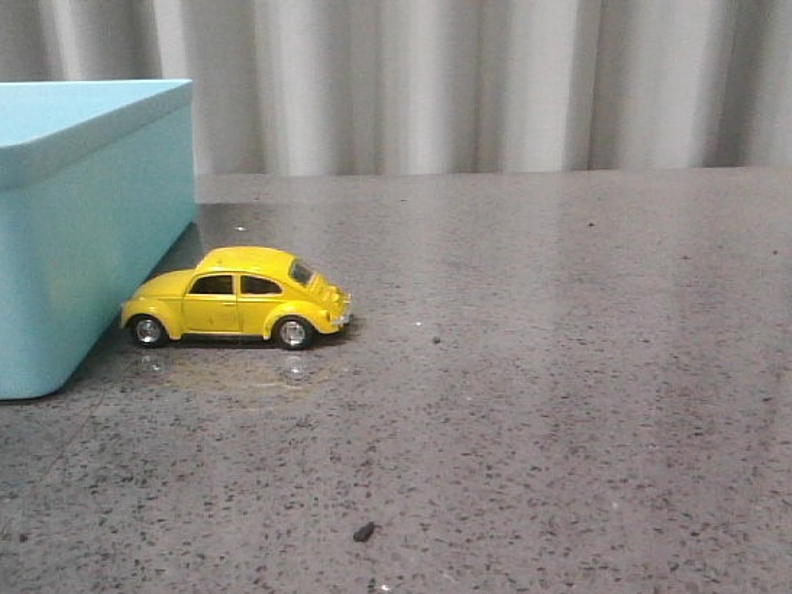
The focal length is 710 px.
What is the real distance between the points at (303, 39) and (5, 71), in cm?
30.9
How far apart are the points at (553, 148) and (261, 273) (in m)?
0.476
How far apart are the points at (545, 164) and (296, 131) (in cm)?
25.2
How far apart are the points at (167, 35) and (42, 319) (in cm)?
50.6
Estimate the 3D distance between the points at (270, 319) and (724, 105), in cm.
67.4
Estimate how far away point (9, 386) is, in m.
0.281
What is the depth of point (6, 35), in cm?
71.9
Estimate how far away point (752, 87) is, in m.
0.745
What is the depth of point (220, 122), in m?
0.734
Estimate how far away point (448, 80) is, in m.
0.699
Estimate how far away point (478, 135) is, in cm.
79.5
